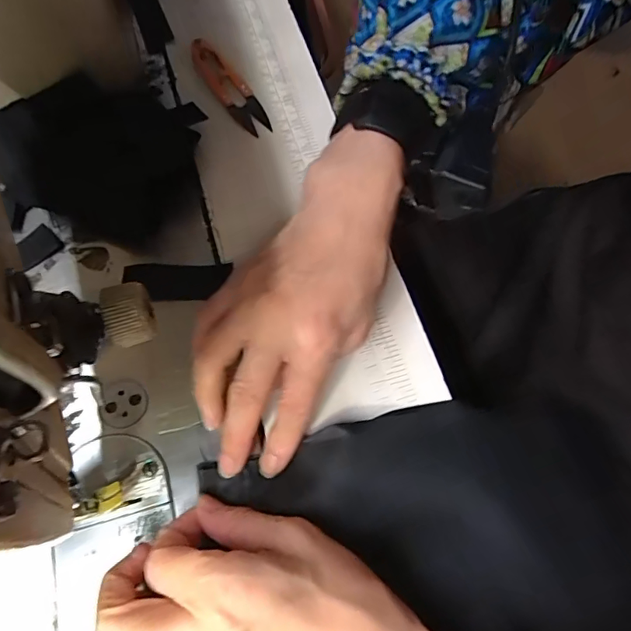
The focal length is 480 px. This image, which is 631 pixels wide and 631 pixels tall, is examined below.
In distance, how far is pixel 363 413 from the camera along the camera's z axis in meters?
0.277

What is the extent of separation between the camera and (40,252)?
1.039 feet

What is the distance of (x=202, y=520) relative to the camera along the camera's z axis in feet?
0.799

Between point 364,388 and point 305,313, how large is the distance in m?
0.075

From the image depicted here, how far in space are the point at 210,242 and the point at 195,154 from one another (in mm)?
68

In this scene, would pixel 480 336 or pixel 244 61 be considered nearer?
pixel 244 61

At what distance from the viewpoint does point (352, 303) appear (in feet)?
0.790

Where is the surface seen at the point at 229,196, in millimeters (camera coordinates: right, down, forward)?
(-58, -81, 329)

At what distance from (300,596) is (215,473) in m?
0.088

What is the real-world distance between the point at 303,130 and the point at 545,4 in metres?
0.168

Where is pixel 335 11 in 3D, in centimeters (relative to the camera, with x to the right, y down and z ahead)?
(6.6, -101.3, 160.7)

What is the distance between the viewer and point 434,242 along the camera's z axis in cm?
51.0

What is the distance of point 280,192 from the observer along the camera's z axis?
329 millimetres

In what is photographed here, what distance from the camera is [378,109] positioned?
267mm

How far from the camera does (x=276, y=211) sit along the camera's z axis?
0.318 m

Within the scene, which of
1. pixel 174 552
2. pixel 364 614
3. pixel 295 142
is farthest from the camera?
pixel 295 142

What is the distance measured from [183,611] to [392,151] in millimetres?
239

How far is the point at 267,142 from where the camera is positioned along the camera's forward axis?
0.353 meters

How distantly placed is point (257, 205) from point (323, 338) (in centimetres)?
13.1

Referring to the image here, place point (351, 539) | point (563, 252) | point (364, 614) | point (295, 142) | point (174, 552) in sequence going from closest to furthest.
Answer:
1. point (364, 614)
2. point (174, 552)
3. point (351, 539)
4. point (295, 142)
5. point (563, 252)

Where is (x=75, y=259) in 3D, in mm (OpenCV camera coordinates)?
(-158, -37, 318)

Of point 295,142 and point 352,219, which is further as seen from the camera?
point 295,142
